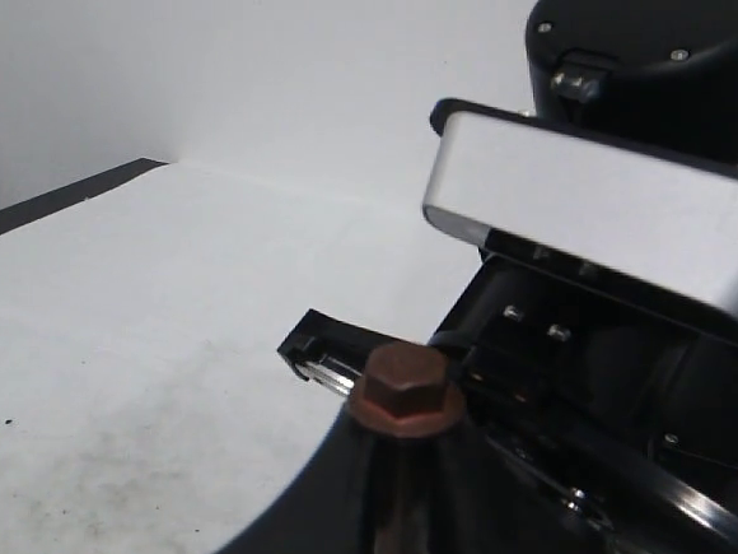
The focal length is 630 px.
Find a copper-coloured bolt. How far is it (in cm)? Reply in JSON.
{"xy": [398, 420], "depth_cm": 10.4}
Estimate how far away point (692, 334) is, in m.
0.17
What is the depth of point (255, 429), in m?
0.42
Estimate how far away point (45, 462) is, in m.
0.38
